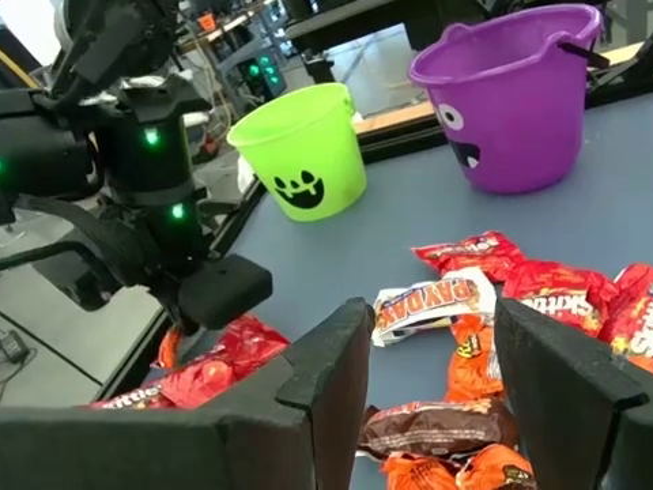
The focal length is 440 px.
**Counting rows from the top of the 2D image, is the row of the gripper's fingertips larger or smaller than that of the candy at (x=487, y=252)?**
The row number is larger for the gripper's fingertips.

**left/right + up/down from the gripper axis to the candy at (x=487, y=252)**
Move 6.6 cm right and 6.9 cm down.

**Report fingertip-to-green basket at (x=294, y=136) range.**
Close to 37.5 cm.

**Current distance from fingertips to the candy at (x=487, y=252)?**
25.8 cm from the fingertips.

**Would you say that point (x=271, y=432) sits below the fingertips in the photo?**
Yes.

